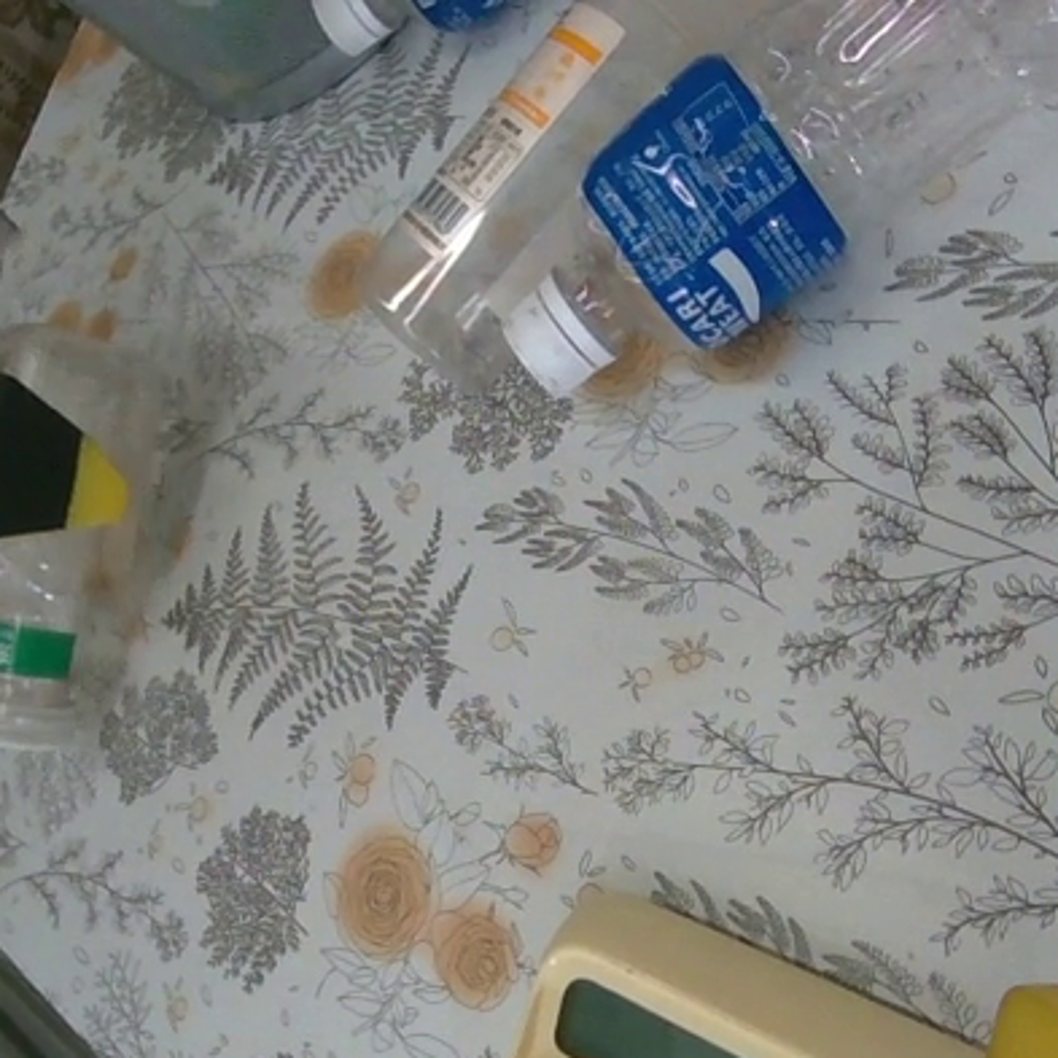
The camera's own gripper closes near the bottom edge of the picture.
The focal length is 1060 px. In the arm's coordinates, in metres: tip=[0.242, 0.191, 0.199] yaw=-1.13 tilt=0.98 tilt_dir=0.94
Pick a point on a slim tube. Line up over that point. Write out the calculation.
Slim tube: pixel (504, 135)
Where the gripper would land: (925, 1048)
Error right in the image ≈ -0.064 m
Error up in the image ≈ 0.257 m
Image right, in the arm's axes = (cos(yaw), sin(yaw)) = (cos(-1.13), sin(-1.13)) = (0.427, -0.904)
Image up, in the arm's axes = (-sin(yaw), cos(yaw)) = (0.904, 0.427)
Move = error right × image right + error up × image up = -0.064 × (0.427, -0.904) + 0.257 × (0.904, 0.427) = (0.205, 0.168) m
Target = tip + move = (0.242, 0.191) + (0.205, 0.168) = (0.447, 0.359) m
Distance to move = √(0.205² + 0.168²) = 0.265 m
Lined up to begin with (within 0.02 m)? 0.265 ≥ 0.02, so no
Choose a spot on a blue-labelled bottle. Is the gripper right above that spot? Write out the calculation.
Blue-labelled bottle: pixel (703, 203)
Where the gripper would land: (925, 1048)
Error right in the image ≈ -0.008 m
Error up in the image ≈ 0.199 m
Image right, in the arm's axes = (cos(yaw), sin(yaw)) = (cos(-1.13), sin(-1.13)) = (0.427, -0.904)
Image up, in the arm's axes = (-sin(yaw), cos(yaw)) = (0.904, 0.427)
Move = error right × image right + error up × image up = -0.008 × (0.427, -0.904) + 0.199 × (0.904, 0.427) = (0.176, 0.092) m
Target = tip + move = (0.242, 0.191) + (0.176, 0.092) = (0.418, 0.283) m
Distance to move = √(0.176² + 0.092²) = 0.199 m
Lined up (within 0.02 m)? 0.199 ≥ 0.02, so no
